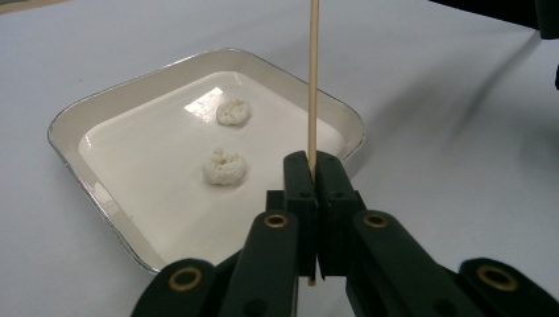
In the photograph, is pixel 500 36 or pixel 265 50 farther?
pixel 500 36

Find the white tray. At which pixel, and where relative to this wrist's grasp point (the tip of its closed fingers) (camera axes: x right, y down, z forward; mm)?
(85, 112), offset (-136, -37, 70)

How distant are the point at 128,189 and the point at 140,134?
45 mm

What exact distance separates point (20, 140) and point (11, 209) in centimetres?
5.7

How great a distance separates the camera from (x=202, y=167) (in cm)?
17.2

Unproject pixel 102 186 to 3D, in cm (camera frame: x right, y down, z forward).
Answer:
(-9.8, 1.5, 15.6)

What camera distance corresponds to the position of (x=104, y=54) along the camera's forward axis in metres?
0.26

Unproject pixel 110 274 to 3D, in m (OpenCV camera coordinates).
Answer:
(-0.077, 0.052, 0.129)

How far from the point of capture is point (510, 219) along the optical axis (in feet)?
0.52

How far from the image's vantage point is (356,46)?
294 millimetres

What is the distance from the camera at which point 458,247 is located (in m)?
0.15

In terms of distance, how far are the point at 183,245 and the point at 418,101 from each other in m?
0.21

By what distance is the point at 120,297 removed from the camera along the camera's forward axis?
0.12 metres

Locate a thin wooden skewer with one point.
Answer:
[314, 79]

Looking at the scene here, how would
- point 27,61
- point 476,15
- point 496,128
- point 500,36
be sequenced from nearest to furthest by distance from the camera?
point 496,128 → point 27,61 → point 500,36 → point 476,15

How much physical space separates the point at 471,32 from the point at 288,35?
0.22 meters

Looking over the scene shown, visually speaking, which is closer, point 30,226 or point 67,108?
point 30,226

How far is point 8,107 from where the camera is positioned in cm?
20.3

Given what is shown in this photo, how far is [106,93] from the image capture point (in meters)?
0.19
